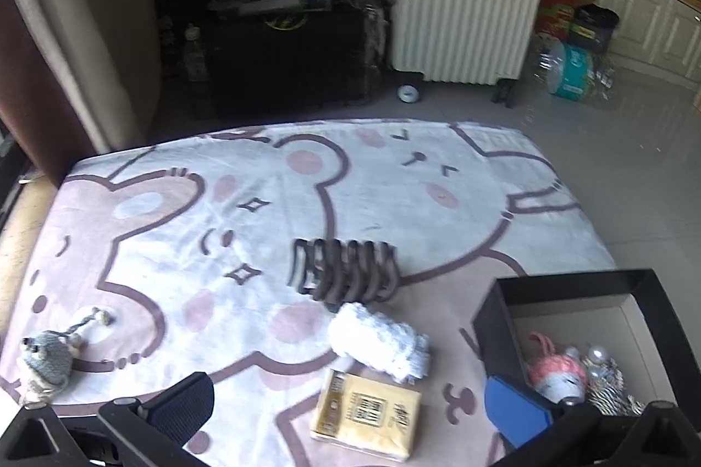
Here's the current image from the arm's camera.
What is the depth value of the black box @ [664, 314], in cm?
Close to 32.3 cm.
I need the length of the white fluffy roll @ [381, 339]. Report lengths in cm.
Somewhere around 8.8 cm.
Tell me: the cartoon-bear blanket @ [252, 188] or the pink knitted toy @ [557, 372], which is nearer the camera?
Looks like the pink knitted toy.
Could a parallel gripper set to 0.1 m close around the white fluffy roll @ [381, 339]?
yes
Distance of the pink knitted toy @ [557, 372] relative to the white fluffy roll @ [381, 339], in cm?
The distance is about 14.5 cm.
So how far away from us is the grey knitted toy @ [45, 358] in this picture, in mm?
That's 291 mm.
